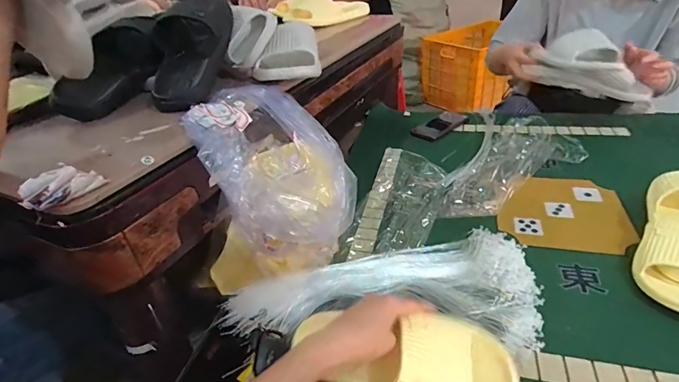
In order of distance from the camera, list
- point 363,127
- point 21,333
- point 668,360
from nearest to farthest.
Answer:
point 668,360
point 21,333
point 363,127

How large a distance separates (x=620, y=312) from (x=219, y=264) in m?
0.55

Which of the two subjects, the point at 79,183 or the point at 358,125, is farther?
the point at 358,125

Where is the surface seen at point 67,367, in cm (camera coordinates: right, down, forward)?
(-40.4, 26.1, 58.4)

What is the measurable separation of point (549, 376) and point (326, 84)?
57.5 centimetres

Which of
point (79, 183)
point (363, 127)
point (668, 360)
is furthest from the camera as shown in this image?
point (363, 127)

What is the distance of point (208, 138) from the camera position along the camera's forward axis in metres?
0.47

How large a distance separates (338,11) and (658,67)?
78.7 centimetres

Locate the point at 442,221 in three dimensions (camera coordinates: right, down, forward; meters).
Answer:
(0.185, 0.055, 0.707)

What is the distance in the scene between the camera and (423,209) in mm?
749

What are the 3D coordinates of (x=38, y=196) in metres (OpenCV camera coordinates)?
(-0.266, 0.005, 0.348)

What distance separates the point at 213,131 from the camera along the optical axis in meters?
0.49

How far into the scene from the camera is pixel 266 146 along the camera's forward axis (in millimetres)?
598

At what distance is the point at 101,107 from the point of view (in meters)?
0.60

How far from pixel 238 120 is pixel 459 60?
7.164 ft

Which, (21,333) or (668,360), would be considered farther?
(21,333)

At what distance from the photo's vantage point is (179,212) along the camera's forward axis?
477mm

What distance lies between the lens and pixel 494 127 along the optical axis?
0.98 m

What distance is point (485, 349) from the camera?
1.389 feet

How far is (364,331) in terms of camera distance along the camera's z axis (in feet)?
1.28

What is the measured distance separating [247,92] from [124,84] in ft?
0.65

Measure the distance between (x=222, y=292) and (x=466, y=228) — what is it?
417mm

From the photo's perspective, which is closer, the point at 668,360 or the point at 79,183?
the point at 79,183
